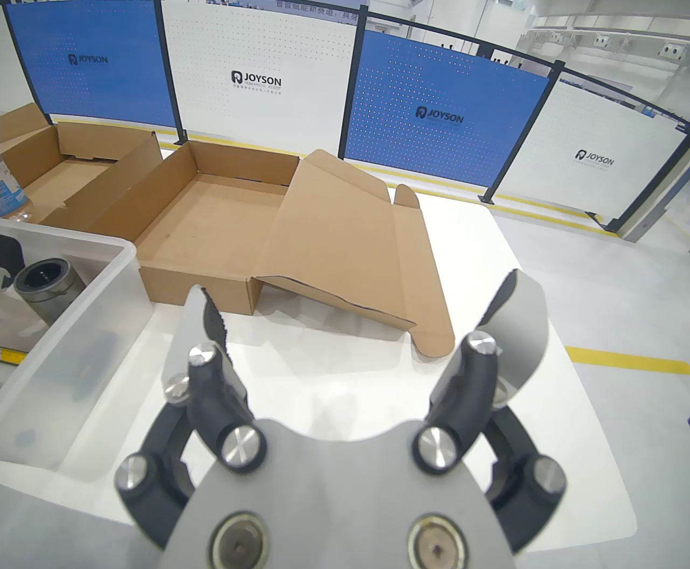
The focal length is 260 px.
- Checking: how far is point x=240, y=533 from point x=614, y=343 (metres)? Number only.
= 2.119
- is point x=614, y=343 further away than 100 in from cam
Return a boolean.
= false
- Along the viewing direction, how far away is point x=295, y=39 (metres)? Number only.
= 1.775
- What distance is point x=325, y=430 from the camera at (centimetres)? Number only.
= 24.3
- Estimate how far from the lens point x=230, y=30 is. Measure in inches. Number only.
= 69.1
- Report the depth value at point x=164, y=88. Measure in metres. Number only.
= 2.047
